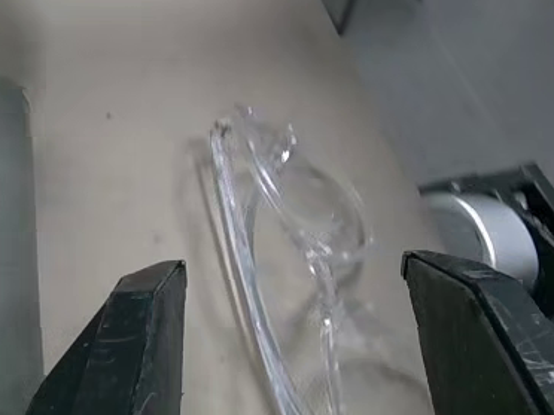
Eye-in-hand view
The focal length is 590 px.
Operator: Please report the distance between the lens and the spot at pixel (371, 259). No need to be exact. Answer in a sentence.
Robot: Along the camera's viewing axis, the spot at pixel (371, 259) is 180 millimeters out.
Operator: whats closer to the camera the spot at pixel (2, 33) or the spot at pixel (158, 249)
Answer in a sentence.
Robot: The nearer to the camera, of the spot at pixel (2, 33) and the spot at pixel (158, 249), is the spot at pixel (158, 249).
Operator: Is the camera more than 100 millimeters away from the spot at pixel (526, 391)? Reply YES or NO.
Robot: NO
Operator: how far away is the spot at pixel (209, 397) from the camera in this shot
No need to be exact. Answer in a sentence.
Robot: Seen from the camera, the spot at pixel (209, 397) lies at a depth of 146 millimeters.
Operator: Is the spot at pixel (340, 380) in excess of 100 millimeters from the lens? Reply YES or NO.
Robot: YES
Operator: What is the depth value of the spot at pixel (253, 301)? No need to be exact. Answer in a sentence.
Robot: The range from the camera to the spot at pixel (253, 301) is 160 millimeters.
